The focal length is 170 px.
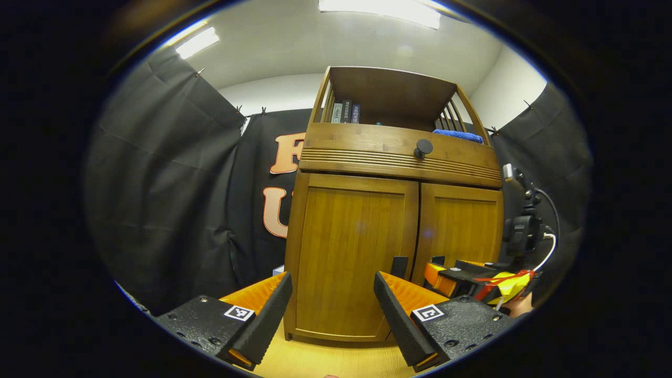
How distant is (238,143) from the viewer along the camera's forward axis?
101.8 centimetres

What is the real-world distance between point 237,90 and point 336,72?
7.414 ft

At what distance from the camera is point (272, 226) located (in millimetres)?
898

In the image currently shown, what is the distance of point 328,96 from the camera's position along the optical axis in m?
0.615

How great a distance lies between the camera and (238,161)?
3.180 ft

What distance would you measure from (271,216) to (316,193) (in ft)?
2.171

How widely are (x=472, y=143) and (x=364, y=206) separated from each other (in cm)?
39.0

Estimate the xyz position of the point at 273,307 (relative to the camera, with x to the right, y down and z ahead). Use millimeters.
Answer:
(-41, 88, 82)

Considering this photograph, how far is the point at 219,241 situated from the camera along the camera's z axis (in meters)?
0.779

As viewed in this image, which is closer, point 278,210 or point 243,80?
point 278,210

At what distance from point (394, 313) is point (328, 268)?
263mm

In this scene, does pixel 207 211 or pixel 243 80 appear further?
pixel 243 80

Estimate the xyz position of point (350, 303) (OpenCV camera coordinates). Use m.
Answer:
(0.035, 0.276, 0.291)

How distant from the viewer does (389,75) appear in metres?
0.542

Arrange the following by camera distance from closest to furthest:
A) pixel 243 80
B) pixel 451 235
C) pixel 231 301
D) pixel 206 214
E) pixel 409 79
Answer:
pixel 231 301 → pixel 451 235 → pixel 409 79 → pixel 206 214 → pixel 243 80

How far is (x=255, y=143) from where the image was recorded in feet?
3.425

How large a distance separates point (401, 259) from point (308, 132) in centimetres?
39.8

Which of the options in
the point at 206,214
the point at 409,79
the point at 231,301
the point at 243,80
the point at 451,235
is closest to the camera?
the point at 231,301

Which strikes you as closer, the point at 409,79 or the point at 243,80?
the point at 409,79

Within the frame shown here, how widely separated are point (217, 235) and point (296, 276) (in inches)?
29.76

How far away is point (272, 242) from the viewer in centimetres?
89.5

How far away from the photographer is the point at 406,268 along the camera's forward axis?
29.1cm

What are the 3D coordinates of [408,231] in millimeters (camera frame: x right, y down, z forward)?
(153, 92, 317)
